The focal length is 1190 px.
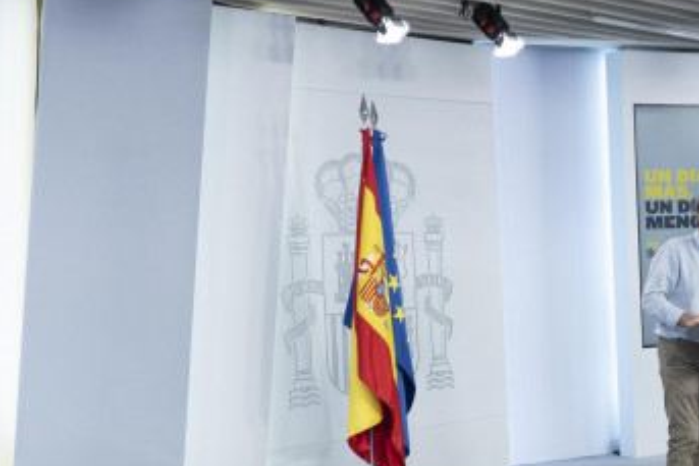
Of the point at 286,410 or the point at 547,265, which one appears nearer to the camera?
the point at 286,410

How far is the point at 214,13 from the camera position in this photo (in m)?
6.33

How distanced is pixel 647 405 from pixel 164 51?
446 cm

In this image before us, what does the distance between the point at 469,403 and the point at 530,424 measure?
766 millimetres

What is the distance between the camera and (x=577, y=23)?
764 centimetres

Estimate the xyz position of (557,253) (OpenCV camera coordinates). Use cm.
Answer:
(144, 15, 848)

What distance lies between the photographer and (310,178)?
697 cm

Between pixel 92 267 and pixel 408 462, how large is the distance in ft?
8.93

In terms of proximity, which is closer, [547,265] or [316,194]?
[316,194]

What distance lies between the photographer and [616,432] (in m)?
8.58

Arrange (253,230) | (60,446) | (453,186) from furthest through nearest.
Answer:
(453,186)
(253,230)
(60,446)

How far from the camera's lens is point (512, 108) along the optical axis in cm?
836

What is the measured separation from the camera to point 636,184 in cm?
852

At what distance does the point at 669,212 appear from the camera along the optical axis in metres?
8.61

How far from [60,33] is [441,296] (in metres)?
3.18

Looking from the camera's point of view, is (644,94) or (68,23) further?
(644,94)

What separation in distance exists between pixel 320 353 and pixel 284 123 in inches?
53.1

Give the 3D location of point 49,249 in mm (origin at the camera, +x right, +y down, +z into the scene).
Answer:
(-1334, 70, 5233)

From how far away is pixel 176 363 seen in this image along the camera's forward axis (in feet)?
18.8

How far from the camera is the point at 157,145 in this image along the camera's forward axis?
5.70 meters

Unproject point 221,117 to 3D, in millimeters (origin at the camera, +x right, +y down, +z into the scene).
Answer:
(-683, -617, 6350)

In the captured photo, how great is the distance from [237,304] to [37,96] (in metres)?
1.66

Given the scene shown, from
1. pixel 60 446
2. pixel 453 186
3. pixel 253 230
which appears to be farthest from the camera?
pixel 453 186
